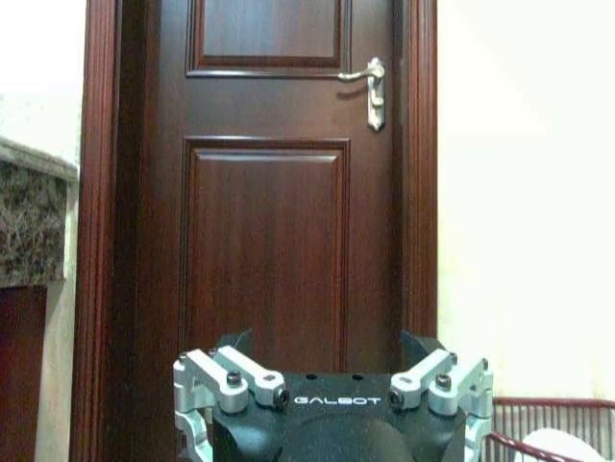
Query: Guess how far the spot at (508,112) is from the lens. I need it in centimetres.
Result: Looks like 73.4 cm.
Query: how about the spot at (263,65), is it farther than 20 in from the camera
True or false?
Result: true
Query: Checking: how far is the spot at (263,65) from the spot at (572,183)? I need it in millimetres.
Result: Approximately 790 mm.
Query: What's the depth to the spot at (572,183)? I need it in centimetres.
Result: About 72.2 cm.
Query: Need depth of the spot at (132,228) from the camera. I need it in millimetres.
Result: It's about 807 mm away.
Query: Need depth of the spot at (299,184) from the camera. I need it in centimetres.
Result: 83.7 cm.
